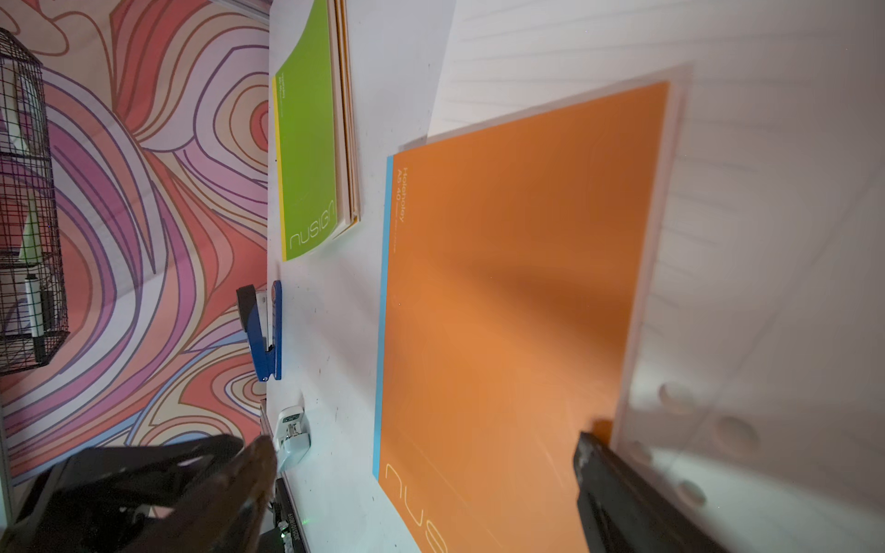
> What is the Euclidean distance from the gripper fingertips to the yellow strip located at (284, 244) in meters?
0.321 m
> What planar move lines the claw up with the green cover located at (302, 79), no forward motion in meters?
left: 0.134 m / up: 0.115 m
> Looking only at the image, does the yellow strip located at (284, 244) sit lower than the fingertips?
no
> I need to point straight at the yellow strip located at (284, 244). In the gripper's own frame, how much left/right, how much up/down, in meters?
left: 0.170 m / down: 0.041 m
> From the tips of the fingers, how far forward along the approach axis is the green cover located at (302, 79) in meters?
0.305 m
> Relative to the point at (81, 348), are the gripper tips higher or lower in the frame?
lower
